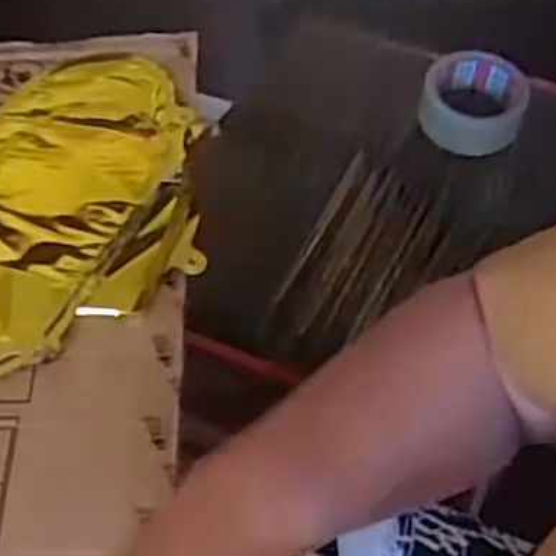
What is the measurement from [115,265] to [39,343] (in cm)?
7.1

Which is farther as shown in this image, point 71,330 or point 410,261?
point 410,261

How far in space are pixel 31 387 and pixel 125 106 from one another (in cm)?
23.2

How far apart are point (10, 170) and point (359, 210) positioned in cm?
38.3

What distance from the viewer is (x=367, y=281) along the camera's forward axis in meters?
0.886

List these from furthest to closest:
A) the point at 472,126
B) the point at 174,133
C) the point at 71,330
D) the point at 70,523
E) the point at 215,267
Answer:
the point at 472,126 → the point at 215,267 → the point at 174,133 → the point at 71,330 → the point at 70,523

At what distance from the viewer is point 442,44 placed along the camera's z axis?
95.07 inches

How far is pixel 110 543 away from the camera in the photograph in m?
0.467

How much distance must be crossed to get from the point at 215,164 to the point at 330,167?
0.401 feet

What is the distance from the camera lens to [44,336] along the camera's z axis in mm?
535

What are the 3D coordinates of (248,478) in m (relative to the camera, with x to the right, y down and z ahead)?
(-0.011, 0.072, 0.351)

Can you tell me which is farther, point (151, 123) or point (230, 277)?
point (230, 277)

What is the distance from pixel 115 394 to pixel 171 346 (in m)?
0.042

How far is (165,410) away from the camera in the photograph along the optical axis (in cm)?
51.5

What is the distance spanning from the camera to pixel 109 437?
50.5 cm

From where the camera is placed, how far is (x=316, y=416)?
0.387m

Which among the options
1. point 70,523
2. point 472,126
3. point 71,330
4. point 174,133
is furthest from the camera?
point 472,126

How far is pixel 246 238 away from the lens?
0.938m

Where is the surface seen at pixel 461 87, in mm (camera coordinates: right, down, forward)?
(195, -203, 1048)

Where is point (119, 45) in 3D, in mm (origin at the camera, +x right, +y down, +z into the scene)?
(-117, -172, 711)

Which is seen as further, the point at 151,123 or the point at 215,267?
the point at 215,267

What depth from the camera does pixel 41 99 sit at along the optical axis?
665mm

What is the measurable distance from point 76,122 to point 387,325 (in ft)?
1.006
